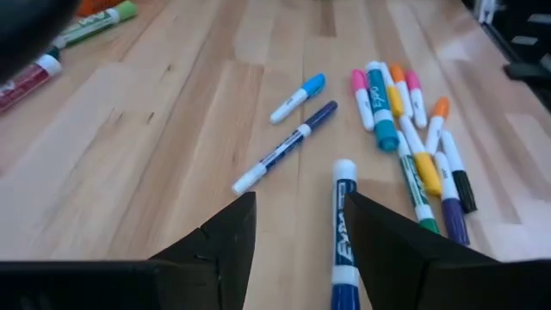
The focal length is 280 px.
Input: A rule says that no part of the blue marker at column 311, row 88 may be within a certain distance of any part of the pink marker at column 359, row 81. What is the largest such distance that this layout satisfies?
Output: ~3.0 cm
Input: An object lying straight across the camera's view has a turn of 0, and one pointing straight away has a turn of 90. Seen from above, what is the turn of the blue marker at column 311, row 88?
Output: ~48°
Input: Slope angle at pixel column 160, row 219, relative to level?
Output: ~0°
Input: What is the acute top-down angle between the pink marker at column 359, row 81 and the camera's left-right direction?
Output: ~84°
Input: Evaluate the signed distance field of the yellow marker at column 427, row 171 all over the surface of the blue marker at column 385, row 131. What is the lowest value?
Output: ~1.1 cm
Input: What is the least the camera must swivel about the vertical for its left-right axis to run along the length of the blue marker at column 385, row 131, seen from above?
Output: ~87°
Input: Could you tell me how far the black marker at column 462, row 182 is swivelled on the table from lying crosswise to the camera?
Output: ~81°
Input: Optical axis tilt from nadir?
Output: ~39°
